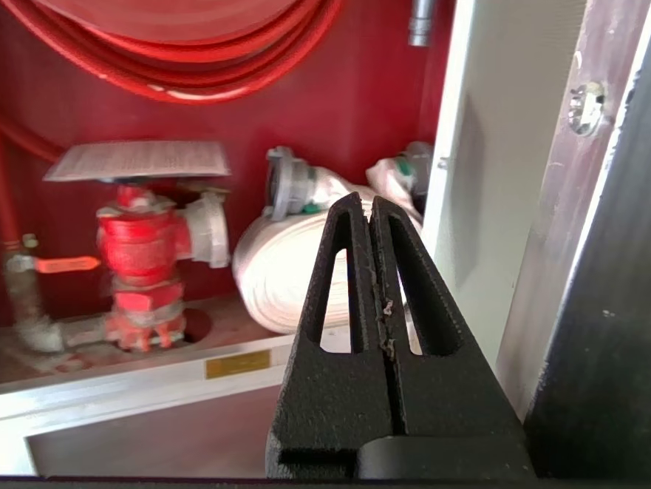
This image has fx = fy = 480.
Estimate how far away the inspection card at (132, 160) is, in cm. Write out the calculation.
Actual size ≈ 19.5 cm
Opposite edges: (55, 164), (225, 156)
Size in pixels = √((225 − 55)² + (164 − 156)²) = 170 px
Depth = focal length × actual size ÷ size in pixels = 480 × 19.5 ÷ 170 = 55.1 cm
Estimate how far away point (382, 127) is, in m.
0.778
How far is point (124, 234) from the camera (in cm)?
60.1
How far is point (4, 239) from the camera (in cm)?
59.0
